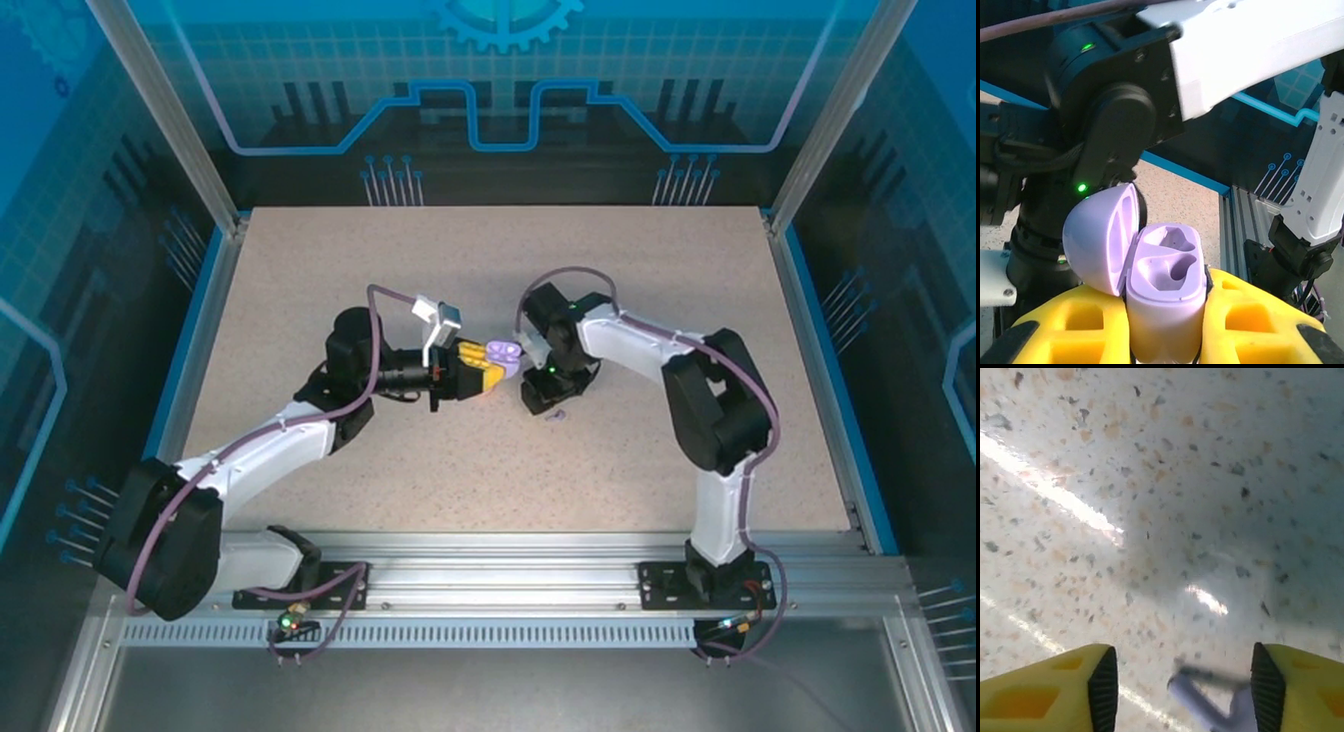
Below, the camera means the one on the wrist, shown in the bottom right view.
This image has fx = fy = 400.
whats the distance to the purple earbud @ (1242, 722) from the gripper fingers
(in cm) 3.8
